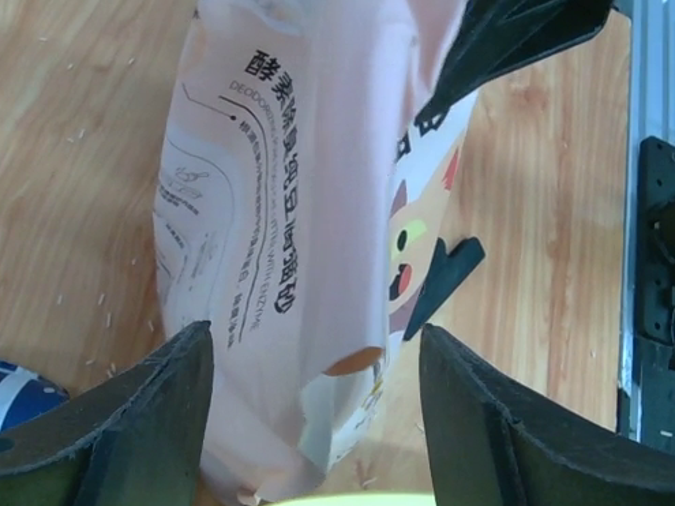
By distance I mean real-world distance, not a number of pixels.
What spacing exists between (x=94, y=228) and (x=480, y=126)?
1.047 feet

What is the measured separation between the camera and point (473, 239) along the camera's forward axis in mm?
453

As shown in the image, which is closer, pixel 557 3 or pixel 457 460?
pixel 457 460

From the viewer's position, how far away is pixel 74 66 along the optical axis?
1.249ft

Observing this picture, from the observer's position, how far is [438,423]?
12.5cm

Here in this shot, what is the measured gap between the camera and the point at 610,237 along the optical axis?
521mm

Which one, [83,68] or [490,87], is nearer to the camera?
[83,68]

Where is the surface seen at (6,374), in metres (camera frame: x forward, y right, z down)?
(0.293, -0.169, 0.062)

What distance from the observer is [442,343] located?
131 mm

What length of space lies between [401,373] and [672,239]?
0.280 m

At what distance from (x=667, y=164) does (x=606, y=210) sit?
0.093m

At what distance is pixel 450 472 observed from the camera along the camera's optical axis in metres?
0.113

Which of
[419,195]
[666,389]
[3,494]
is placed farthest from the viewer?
[666,389]

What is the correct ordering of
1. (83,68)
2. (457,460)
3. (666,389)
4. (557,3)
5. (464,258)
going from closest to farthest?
(457,460) → (557,3) → (83,68) → (464,258) → (666,389)

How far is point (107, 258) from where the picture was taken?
352 millimetres

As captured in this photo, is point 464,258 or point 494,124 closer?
point 464,258

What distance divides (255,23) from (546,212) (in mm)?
364

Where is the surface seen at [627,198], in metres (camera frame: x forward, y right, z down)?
(0.544, 0.265, -0.049)

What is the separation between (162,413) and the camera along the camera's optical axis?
98mm

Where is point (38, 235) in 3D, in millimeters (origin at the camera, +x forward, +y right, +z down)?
(341, -176, -10)

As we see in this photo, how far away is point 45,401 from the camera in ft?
0.919

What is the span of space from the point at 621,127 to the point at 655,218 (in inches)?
3.90

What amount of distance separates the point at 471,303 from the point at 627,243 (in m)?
0.183
